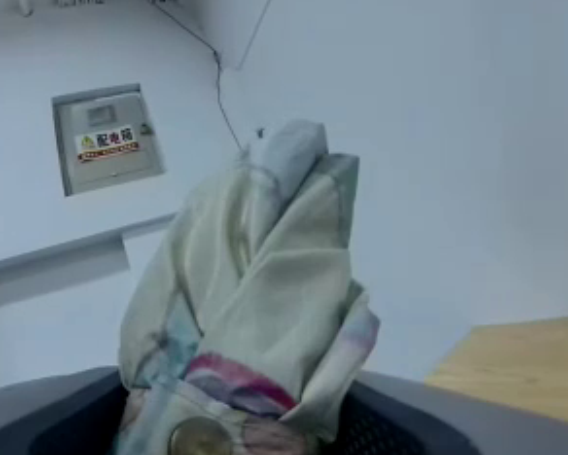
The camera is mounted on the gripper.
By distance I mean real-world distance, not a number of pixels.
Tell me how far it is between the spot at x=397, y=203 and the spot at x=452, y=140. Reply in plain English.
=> Just about 26.3 centimeters.
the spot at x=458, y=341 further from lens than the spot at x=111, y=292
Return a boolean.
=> false
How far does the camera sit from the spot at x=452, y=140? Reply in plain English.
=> 72.6 centimeters from the camera.
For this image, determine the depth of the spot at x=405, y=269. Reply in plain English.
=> I'd say 96.1 centimeters.
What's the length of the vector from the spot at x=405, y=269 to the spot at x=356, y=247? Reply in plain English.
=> Estimated: 21.7 centimeters.
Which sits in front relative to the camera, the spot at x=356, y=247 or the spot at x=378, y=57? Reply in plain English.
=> Closer: the spot at x=378, y=57
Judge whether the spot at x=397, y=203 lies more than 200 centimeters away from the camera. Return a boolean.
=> false
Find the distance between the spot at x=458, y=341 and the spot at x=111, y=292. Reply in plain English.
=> About 129.8 centimeters.
